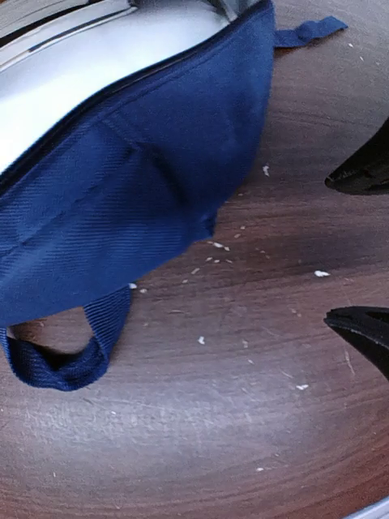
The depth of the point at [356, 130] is 6.6 inches.
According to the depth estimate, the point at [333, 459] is 4.8 inches from the camera.
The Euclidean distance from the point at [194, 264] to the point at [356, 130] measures 6.3 inches.
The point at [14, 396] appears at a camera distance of 4.8 inches.
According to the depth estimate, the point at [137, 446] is 4.8 inches from the camera.
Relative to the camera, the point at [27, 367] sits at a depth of 4.7 inches.
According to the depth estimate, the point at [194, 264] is 5.6 inches from the camera.
